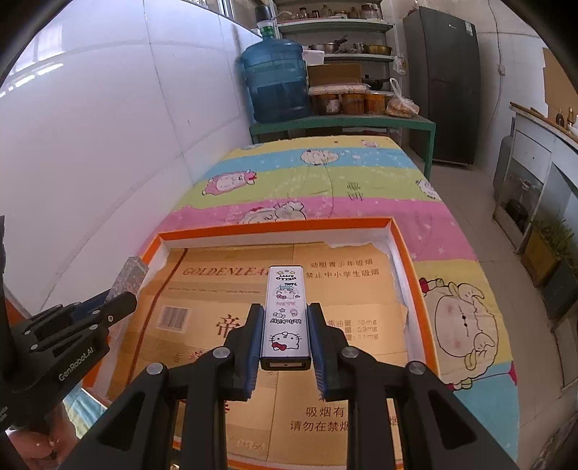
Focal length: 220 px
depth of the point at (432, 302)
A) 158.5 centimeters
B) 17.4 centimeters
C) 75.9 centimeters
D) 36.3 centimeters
B)
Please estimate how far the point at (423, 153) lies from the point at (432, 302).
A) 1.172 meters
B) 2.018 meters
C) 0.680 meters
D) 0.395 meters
B)
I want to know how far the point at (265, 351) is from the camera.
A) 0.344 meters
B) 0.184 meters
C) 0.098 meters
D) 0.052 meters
C)
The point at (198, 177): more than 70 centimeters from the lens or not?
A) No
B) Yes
A)
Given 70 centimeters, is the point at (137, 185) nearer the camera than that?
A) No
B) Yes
B)
